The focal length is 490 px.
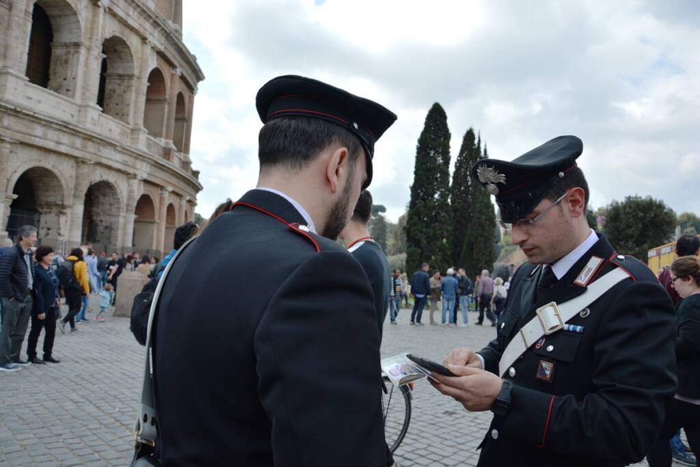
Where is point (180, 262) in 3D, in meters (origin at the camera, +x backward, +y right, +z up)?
(-1.44, -0.50, -0.08)

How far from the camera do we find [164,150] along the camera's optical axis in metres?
27.2

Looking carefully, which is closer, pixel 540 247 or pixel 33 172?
pixel 540 247

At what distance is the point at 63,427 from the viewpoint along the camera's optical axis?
521 cm

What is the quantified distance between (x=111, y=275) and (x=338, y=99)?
17.9 metres

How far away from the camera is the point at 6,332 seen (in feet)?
24.4

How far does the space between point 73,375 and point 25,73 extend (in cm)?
1729

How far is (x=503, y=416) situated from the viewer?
181 cm

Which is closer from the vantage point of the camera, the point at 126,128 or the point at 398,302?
the point at 398,302

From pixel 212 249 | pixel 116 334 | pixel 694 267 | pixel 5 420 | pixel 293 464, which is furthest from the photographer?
pixel 116 334

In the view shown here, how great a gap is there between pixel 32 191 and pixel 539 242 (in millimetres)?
23871

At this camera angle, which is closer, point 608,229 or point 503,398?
point 503,398

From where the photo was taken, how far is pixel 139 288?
14.4 metres

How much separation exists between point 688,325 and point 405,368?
2917 mm

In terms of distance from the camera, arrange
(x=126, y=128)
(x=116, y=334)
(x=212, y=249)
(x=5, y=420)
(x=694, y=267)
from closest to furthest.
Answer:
(x=212, y=249)
(x=694, y=267)
(x=5, y=420)
(x=116, y=334)
(x=126, y=128)

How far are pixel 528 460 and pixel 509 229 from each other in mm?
970

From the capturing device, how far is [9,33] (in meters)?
17.2

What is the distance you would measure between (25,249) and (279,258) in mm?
7958

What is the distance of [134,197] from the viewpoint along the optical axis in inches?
933

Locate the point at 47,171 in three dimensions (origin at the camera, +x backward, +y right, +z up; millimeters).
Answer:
(-19609, -12179, 2477)

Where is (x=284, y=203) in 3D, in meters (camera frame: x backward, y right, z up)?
(-1.36, -0.18, 0.08)

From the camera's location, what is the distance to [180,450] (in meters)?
1.17

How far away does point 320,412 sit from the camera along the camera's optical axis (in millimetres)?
979
